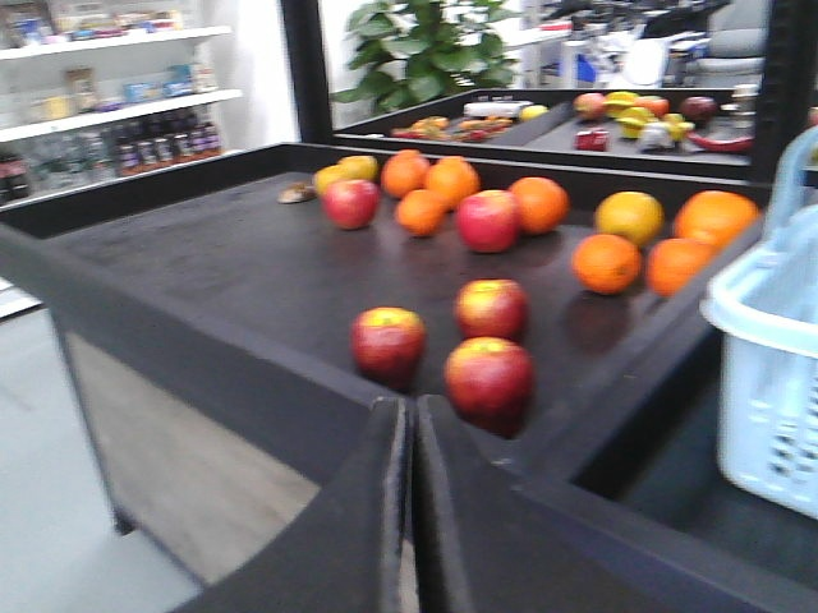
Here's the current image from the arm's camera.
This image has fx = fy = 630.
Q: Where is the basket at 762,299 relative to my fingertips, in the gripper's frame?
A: right 10.0 inches, down 3.9 inches, forward 12.3 inches
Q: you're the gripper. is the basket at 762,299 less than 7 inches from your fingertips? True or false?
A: false
